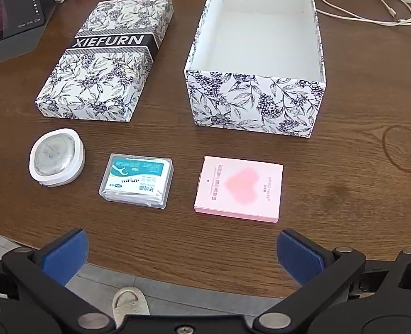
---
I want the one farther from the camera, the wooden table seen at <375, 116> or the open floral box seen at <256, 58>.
the open floral box

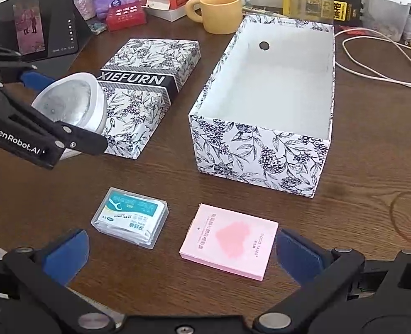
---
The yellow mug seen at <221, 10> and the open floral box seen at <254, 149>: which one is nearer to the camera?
the open floral box

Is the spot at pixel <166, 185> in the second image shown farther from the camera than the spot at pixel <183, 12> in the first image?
nope

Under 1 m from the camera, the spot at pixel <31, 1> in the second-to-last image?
yep

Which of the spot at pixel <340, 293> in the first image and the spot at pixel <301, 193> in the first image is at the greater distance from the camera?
the spot at pixel <301, 193> in the first image

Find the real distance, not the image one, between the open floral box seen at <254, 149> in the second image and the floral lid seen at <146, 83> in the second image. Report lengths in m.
about 0.248 m

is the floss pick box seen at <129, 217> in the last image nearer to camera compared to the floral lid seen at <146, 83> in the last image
yep

